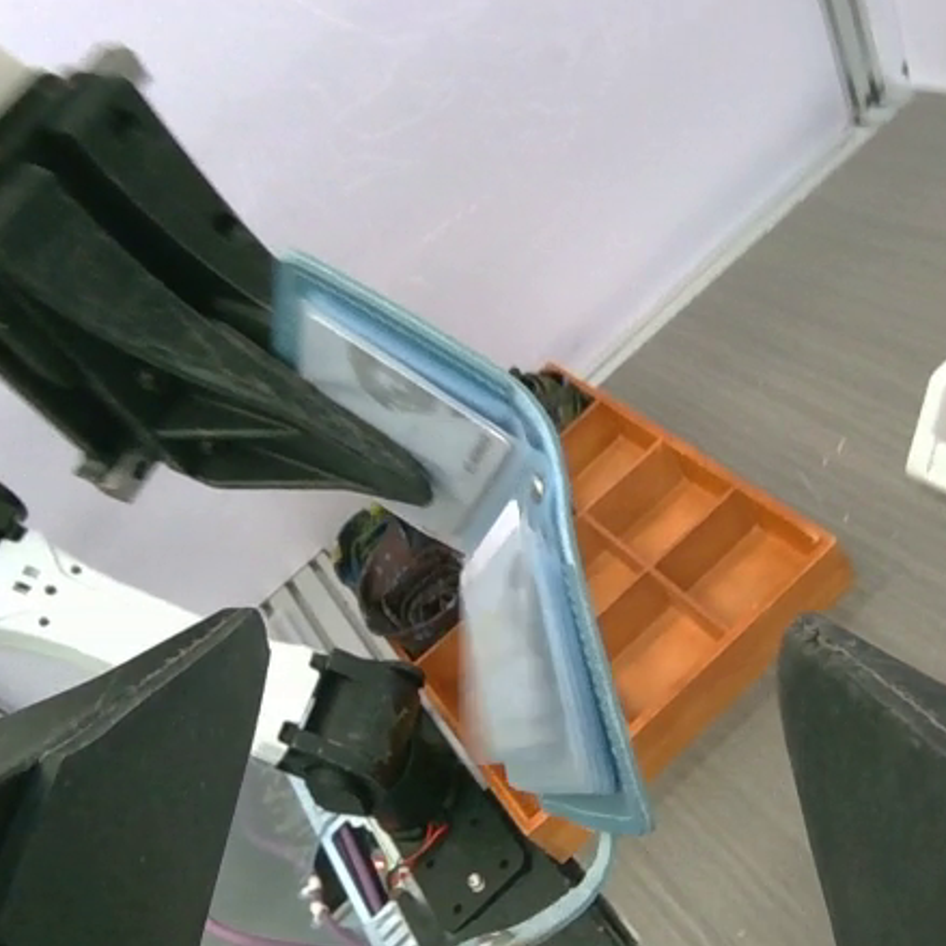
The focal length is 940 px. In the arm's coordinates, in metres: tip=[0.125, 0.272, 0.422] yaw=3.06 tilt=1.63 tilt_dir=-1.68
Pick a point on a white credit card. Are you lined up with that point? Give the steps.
White credit card: pixel (363, 378)
Spot straight below the gripper: (644, 778)
Error right in the image: about -0.039 m
Error up in the image: about 0.084 m
Image right, in the arm's axes = (cos(yaw), sin(yaw)) = (cos(3.06), sin(3.06)) = (-0.997, 0.082)
Image up, in the arm's axes = (-sin(yaw), cos(yaw)) = (-0.082, -0.997)
Move = error right * image right + error up * image up = -0.039 * (-0.997, 0.082) + 0.084 * (-0.082, -0.997) = (0.032, -0.087) m
Goal = tip + move = (0.125, 0.272) + (0.032, -0.087) = (0.157, 0.185) m
Distance to move = sqrt(0.032^2 + (-0.087)^2) = 0.093 m
Lined up (within 0.02 m)? 0.093 >= 0.02, so no
